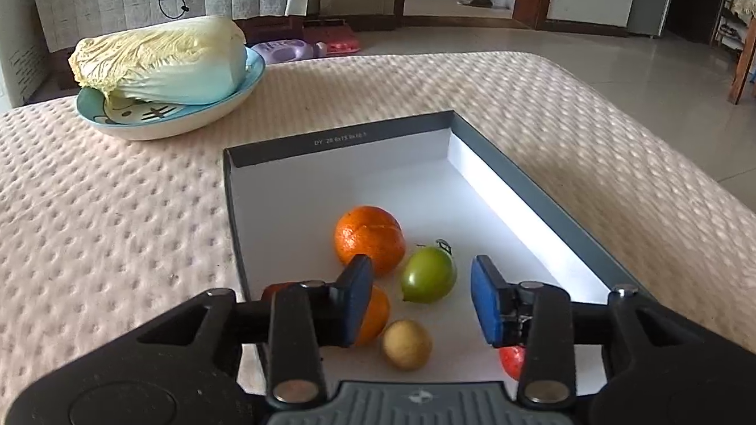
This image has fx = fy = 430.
### If you swept your eyes down from the top edge of the picture, which of the green tomato-like fruit located at <428, 275> or the napa cabbage would you come to first?
the napa cabbage

### In the camera's view, should the gripper head right or left to get from the napa cabbage to the green tomato-like fruit located at <428, 275>?
right

### Reading the scene left to right like a line of text, which comes first, the small brown kiwi-like fruit located at <406, 344> or the napa cabbage?
the napa cabbage

### Which of the napa cabbage or the small brown kiwi-like fruit located at <406, 344> could a straight wire from the camera reach only using the longer length?
the napa cabbage

